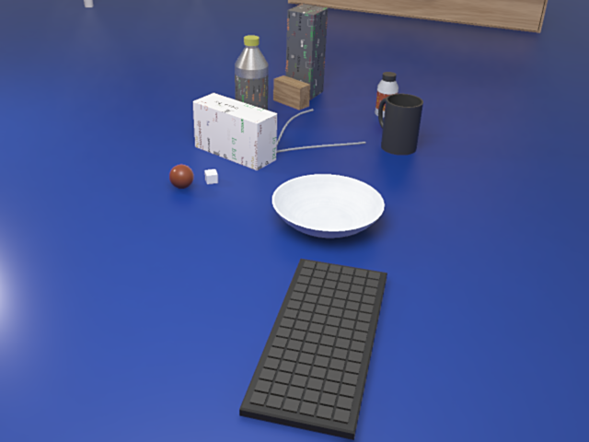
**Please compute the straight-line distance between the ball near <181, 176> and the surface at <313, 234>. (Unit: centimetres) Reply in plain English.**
The vector from the ball near <181, 176> to the surface at <313, 234> has a length of 27.7cm.

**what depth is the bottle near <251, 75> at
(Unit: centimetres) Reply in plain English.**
In this image, the depth of the bottle near <251, 75> is roughly 133.9cm.

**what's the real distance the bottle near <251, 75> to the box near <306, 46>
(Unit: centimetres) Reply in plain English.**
Measured in 3D, the distance from the bottle near <251, 75> to the box near <306, 46> is 20.8cm.

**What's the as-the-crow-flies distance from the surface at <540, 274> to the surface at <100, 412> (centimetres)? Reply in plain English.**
Measured in 3D, the distance from the surface at <540, 274> to the surface at <100, 412> is 65.0cm.

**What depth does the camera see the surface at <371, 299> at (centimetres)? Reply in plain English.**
From the lens, the surface at <371, 299> is about 89.7cm away.

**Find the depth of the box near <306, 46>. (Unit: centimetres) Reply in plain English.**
The estimated depth of the box near <306, 46> from the camera is 148.3cm.

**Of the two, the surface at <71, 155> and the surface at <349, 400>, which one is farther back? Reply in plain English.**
Of the surface at <71, 155> and the surface at <349, 400>, the camera is farther from the surface at <71, 155>.

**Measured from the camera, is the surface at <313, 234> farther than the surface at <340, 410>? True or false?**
true

